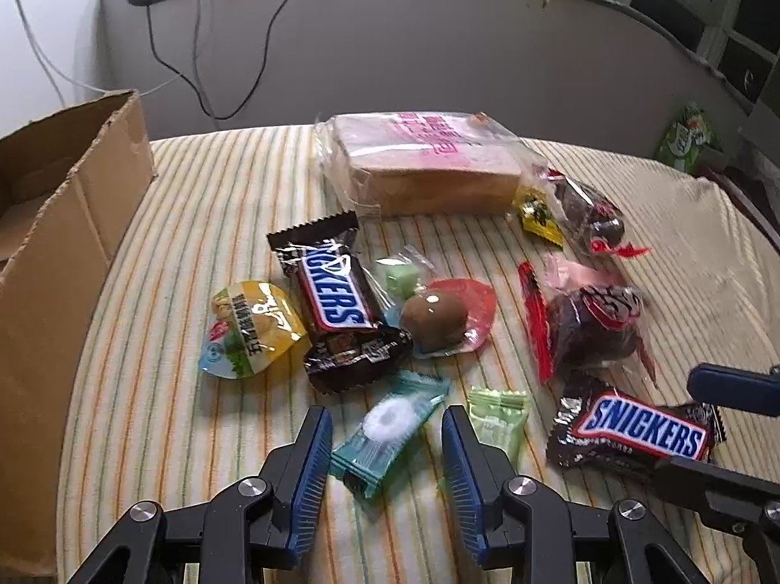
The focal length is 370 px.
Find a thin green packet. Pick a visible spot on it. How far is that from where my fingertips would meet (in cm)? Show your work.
Where the fingertips would meet: at (386, 417), depth ≈ 13.1 cm
Thin green packet: at (362, 461), depth ≈ 11.2 cm
Forward = object depth - fingertip depth = 11.2 - 13.1 = -1.9 cm
Right of the fingertips ≈ -0.7 cm
Down from the fingertips ≈ 1.0 cm
Distance = √(forward² + right² + down²) = √((-1.9)² + (-0.7)² + 1.0²) = 2.3 cm
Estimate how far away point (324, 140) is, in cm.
23.1
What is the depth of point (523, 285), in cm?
15.2
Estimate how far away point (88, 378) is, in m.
0.119
